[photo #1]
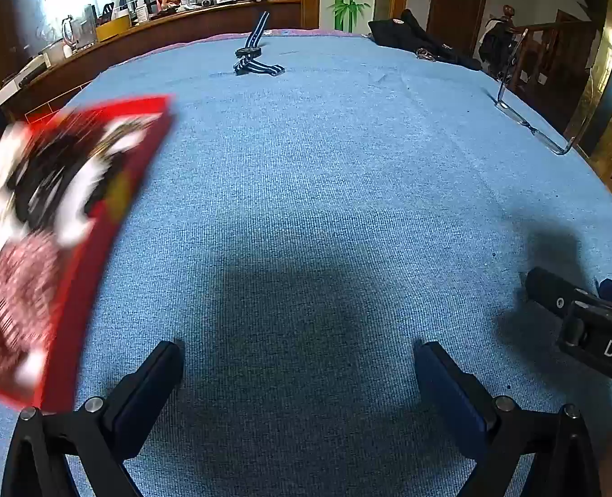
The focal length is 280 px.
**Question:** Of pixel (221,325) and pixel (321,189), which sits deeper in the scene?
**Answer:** Pixel (321,189).

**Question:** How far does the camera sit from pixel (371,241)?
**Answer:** 5.8 inches.

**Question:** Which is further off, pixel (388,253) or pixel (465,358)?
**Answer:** Pixel (388,253).

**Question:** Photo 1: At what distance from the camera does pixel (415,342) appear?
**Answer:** 4.5 inches.

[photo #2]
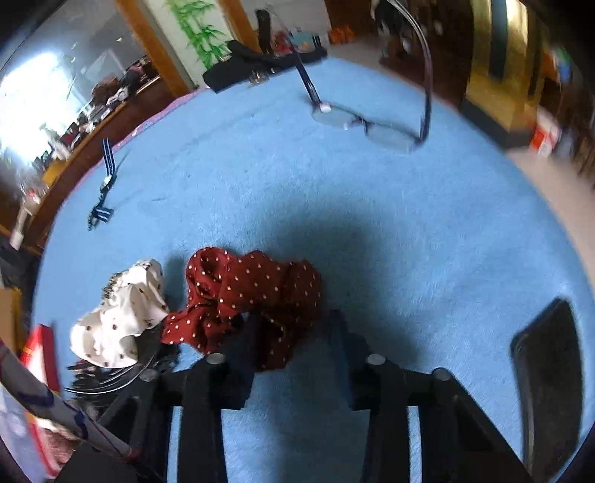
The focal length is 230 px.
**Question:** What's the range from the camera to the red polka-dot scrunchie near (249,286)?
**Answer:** 4.6 inches.

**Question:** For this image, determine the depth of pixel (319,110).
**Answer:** 8.9 inches.

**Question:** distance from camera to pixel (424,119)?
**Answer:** 5.5 inches.

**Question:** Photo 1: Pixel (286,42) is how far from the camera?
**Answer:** 16.8 inches.

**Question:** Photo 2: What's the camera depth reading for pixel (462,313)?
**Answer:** 4.2 inches.

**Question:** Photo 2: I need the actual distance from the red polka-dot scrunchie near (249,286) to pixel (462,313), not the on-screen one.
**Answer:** 5.0 inches.

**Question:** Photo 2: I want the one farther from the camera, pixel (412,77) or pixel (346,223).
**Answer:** Pixel (412,77).

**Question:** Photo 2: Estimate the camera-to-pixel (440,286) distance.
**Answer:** 4.6 inches.

